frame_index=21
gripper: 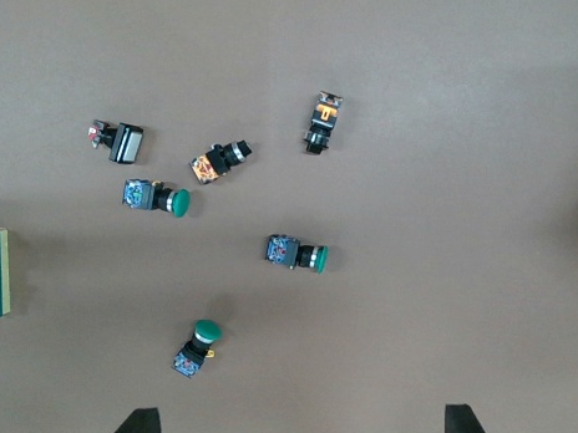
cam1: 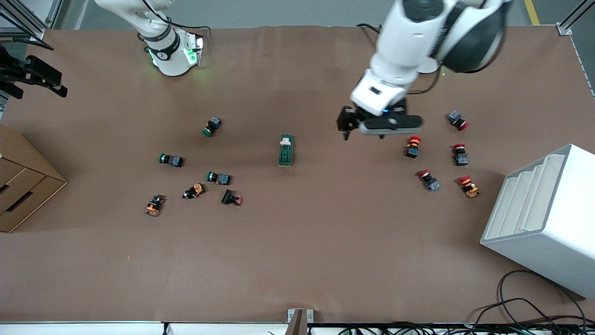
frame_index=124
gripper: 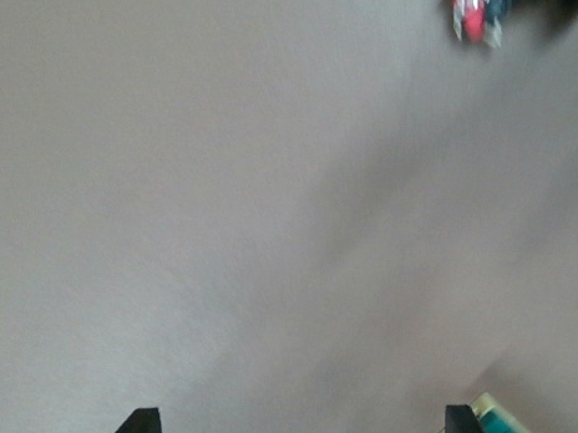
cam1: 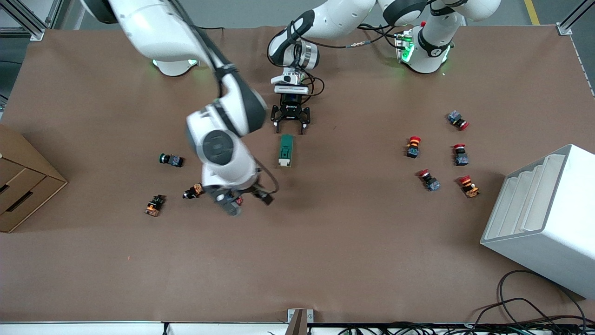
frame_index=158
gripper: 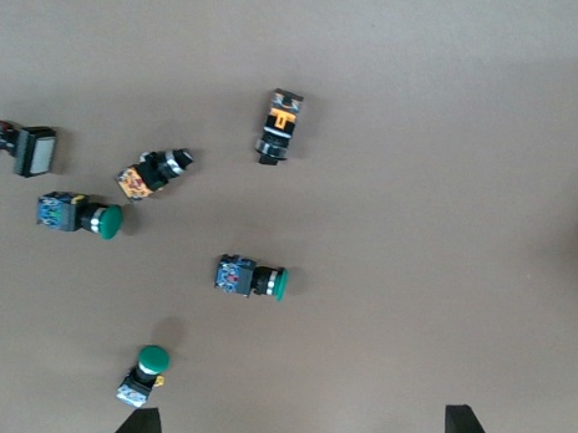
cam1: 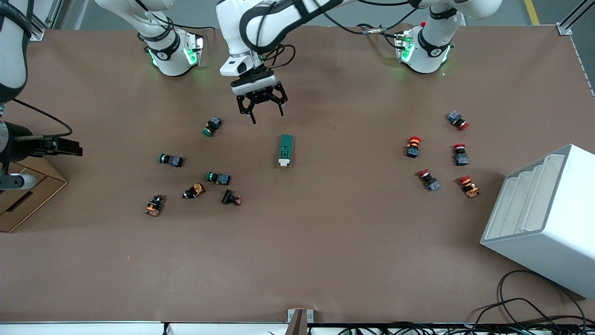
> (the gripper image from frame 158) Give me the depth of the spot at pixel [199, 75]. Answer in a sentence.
It's roughly 508mm from the lens.
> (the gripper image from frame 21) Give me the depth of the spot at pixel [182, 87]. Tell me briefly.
Looks like 648mm.
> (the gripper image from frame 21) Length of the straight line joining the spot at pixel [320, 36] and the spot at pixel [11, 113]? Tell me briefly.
Straight line: 420mm.
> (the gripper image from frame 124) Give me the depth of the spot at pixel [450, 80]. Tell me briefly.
Around 229mm.
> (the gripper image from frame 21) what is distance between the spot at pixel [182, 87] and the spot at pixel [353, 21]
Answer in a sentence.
They're about 235mm apart.
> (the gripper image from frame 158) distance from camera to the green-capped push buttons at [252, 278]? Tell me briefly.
Roughly 551mm.
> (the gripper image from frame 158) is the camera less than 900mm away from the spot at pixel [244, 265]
Yes.
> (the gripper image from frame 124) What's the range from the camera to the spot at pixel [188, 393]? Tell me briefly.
Looks like 270mm.
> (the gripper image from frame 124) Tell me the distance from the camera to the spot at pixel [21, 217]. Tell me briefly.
270mm or so.
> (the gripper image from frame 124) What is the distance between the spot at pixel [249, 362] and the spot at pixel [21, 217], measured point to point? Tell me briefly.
Somewhere around 144mm.
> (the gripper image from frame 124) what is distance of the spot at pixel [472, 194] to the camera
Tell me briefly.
Roughly 234mm from the viewpoint.
